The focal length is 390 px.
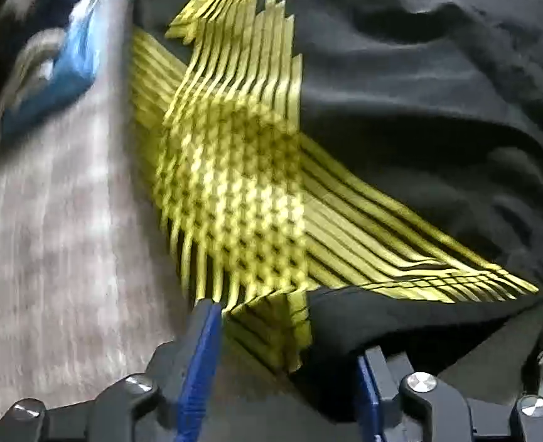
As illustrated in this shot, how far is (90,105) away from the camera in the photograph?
0.775ft

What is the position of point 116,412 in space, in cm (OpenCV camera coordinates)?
(-3.1, 3.8, 6.6)

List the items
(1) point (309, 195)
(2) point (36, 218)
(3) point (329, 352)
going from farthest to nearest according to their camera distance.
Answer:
(2) point (36, 218) > (1) point (309, 195) > (3) point (329, 352)

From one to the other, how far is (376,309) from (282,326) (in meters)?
0.027

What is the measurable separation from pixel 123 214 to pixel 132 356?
0.073 m

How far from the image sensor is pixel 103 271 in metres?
0.174

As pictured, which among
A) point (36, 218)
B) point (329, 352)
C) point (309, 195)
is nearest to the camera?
point (329, 352)

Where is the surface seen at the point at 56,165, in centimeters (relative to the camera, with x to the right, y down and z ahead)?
(-13.7, -3.4, 21.6)

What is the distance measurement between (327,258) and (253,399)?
61 millimetres

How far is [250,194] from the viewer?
0.149 m

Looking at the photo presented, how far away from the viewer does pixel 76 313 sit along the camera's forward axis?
0.165 metres

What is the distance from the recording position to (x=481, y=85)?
0.163 m

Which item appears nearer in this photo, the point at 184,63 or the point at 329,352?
the point at 329,352

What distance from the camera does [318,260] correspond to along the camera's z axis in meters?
0.134

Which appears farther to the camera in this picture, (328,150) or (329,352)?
(328,150)

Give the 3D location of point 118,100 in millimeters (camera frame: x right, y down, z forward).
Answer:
(-101, -78, 232)

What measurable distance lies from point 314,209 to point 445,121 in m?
0.070

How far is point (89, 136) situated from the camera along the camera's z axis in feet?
0.725

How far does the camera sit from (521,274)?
0.391 ft

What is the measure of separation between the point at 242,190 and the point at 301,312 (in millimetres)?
63

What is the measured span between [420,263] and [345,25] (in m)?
0.142

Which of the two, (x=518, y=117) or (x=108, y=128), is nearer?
(x=518, y=117)

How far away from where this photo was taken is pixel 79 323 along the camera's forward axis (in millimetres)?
163
